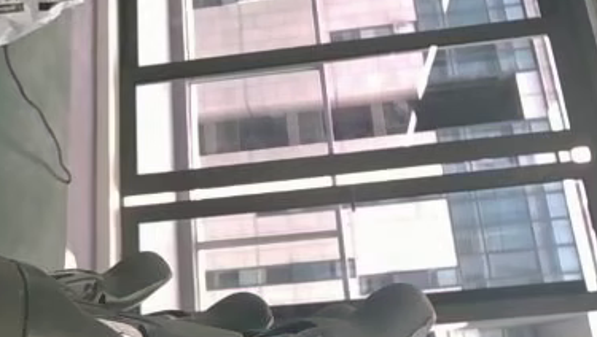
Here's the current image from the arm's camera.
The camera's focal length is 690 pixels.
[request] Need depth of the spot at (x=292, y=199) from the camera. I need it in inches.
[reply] I'd estimate 141.9 in.
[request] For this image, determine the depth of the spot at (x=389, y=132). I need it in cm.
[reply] It's about 365.9 cm away.
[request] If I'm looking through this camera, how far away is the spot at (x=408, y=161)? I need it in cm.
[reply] That's 359.2 cm.
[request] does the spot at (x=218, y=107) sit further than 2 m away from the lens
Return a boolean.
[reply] True
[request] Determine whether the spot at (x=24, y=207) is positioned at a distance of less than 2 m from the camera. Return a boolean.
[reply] True
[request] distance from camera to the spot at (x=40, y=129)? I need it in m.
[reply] Roughly 0.790 m from the viewpoint.
